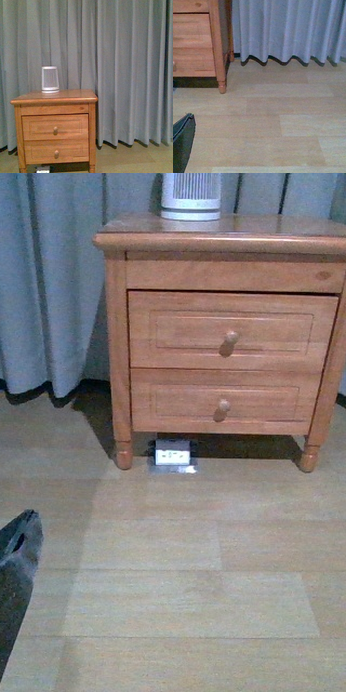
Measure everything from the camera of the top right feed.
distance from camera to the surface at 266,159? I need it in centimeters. ~70.5 centimeters
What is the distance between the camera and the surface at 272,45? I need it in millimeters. ~1144 millimeters
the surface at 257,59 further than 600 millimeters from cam yes
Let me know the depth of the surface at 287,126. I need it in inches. ~33.5 inches
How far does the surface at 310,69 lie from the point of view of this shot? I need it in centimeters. ~123.7 centimeters
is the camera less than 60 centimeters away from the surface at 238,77 no
